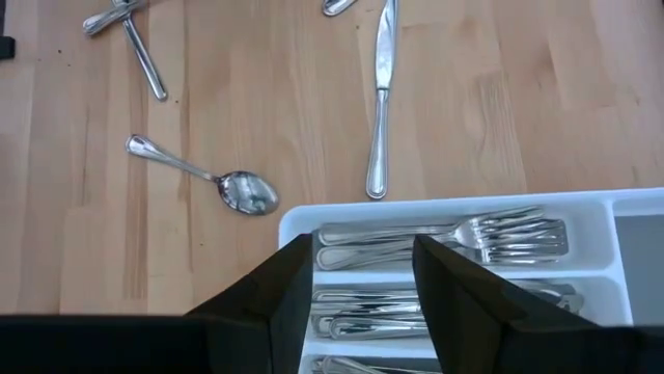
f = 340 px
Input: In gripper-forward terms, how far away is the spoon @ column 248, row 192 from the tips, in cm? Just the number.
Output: 21.0
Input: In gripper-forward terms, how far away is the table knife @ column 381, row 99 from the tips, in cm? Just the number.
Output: 25.1
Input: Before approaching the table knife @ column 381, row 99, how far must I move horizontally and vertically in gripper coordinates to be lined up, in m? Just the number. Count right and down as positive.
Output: +0.036, -0.022
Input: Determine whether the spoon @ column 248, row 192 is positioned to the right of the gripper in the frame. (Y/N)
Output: N.
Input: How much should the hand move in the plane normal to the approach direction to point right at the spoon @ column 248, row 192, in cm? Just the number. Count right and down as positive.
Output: -9.4, +6.2
